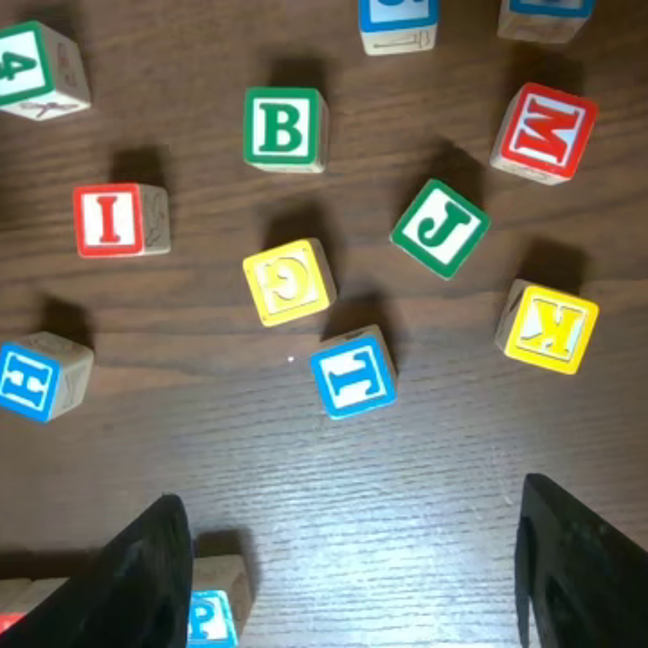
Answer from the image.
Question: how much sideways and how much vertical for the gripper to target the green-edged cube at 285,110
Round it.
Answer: 2 cm left, 5 cm up.

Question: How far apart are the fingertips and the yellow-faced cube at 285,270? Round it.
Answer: 16 cm.

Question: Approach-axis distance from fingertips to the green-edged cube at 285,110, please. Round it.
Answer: 18 cm.

